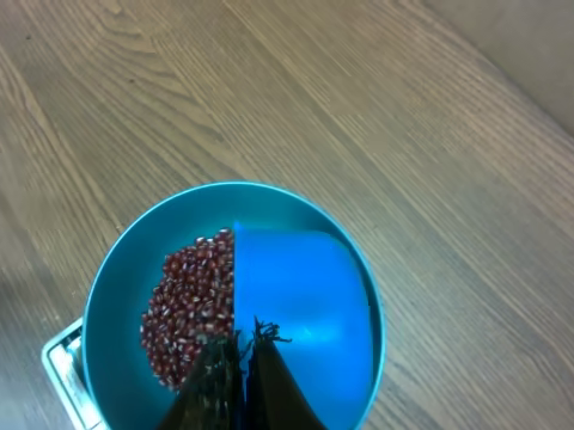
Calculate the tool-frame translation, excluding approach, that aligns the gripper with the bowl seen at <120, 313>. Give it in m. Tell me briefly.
It's 0.083 m to the left and 0.088 m down.
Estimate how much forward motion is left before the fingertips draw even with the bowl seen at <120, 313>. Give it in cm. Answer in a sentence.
The bowl seen at <120, 313> lies ahead of the gripper tips, along the gripper axis, by 12.3 cm.
